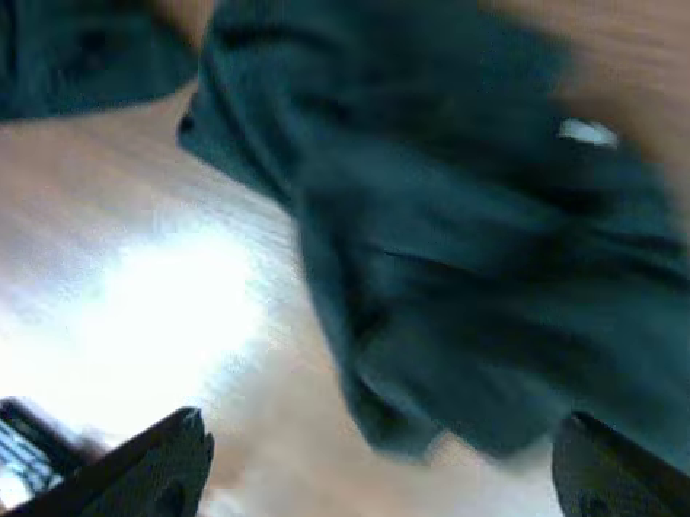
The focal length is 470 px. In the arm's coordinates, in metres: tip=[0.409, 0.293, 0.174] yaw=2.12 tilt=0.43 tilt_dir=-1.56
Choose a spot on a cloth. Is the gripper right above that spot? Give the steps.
Cloth: at (498, 267)
Spot straight below the gripper: (500, 265)
Gap right in the image ~ -0.001 m
Gap up in the image ~ -0.001 m
Image right, in the arm's axes = (cos(yaw), sin(yaw)) = (cos(2.12), sin(2.12)) = (-0.522, 0.853)
Image up, in the arm's axes = (-sin(yaw), cos(yaw)) = (-0.853, -0.522)
Move = gap right * image right + gap up * image up = -0.001 * (-0.522, 0.853) + (-0.001) * (-0.853, -0.522) = (0.001, 0.000) m
New position = tip + move = (0.409, 0.293) + (0.001, 0.000) = (0.410, 0.293) m
Length of the move = sqrt(0.001**2 + 0.000**2) = 0.001 m
Lined up (within 0.02 m)? 0.001 < 0.02, so yes
